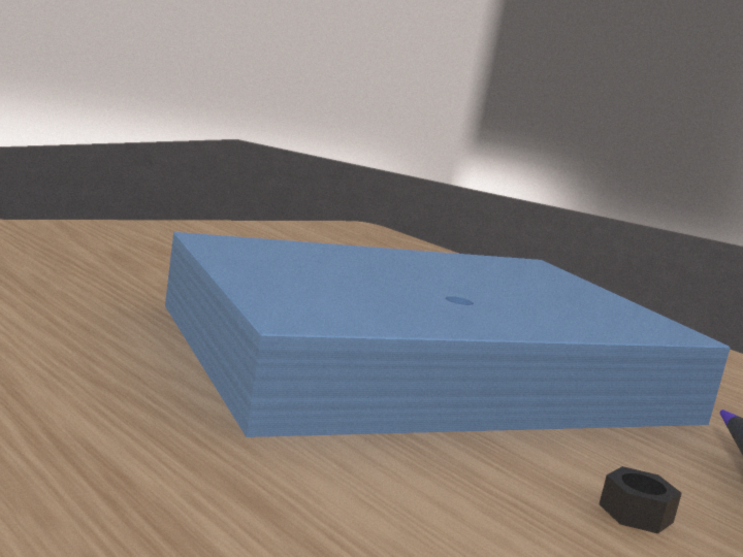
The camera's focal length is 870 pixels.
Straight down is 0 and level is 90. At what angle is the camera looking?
around 77°

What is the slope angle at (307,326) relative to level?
around 0°

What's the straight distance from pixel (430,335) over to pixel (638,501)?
around 0.068 m

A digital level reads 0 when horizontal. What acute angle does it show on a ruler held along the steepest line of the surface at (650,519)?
around 90°

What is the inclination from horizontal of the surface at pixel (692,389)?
around 90°

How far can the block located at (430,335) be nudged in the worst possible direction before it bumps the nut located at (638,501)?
around 0.040 m

